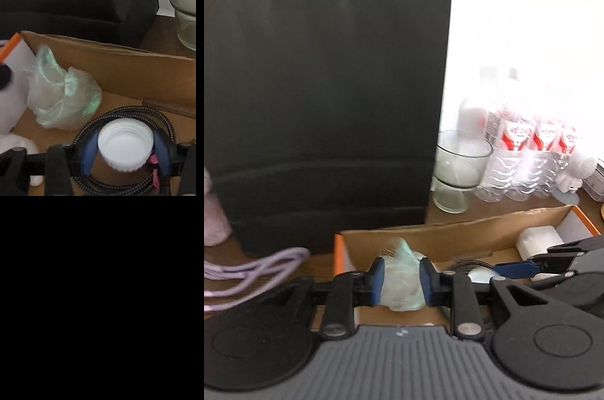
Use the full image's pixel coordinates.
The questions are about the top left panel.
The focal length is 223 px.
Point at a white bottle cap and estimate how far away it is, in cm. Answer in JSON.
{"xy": [125, 146], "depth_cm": 12.6}
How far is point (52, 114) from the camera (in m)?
0.177
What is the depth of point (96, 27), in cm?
21.5
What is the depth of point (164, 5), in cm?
28.7
